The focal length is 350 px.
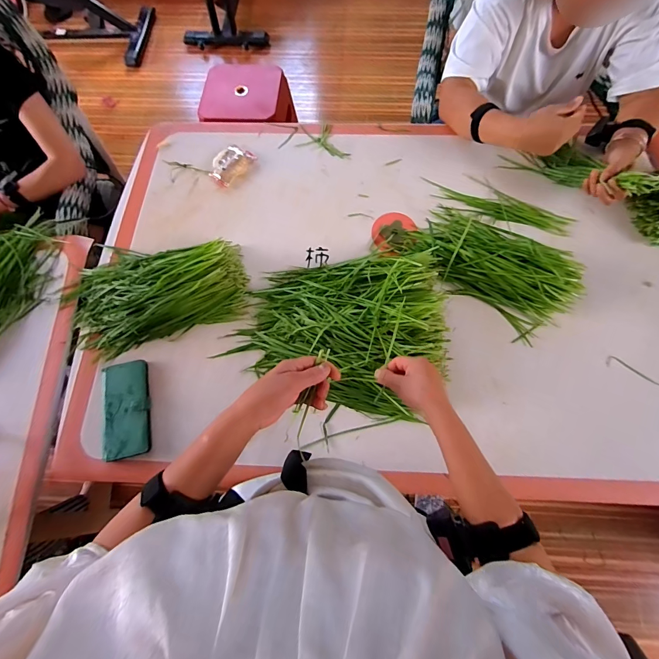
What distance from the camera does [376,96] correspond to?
1.79 m

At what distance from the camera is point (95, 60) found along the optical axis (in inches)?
70.70

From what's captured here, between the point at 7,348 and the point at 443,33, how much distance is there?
1368 mm

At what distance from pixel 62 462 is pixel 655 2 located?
141.2cm

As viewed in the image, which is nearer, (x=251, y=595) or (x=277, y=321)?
(x=251, y=595)

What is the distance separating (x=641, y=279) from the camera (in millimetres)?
643

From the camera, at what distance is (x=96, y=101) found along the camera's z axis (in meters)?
1.74

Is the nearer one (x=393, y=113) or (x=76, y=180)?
(x=76, y=180)

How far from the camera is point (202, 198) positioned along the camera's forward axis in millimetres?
759

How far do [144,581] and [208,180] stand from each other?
747 mm

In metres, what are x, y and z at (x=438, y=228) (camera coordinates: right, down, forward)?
(0.224, -0.210, 0.690)

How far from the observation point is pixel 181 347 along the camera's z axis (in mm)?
675

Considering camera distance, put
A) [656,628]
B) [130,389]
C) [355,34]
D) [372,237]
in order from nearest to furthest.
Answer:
1. [130,389]
2. [372,237]
3. [656,628]
4. [355,34]

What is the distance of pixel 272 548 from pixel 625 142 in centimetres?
91.3

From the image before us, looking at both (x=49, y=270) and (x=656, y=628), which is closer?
(x=49, y=270)

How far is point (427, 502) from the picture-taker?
17.32 inches

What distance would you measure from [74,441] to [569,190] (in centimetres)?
106.9

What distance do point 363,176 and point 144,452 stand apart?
0.69m

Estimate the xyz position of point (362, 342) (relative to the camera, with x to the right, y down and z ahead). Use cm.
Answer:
(5.7, 1.8, 58.7)

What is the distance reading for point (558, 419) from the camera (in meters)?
0.61

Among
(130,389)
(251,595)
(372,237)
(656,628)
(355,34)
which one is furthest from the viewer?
(355,34)

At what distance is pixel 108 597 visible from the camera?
235 mm

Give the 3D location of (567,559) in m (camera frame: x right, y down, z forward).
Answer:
(0.818, 0.776, 1.206)
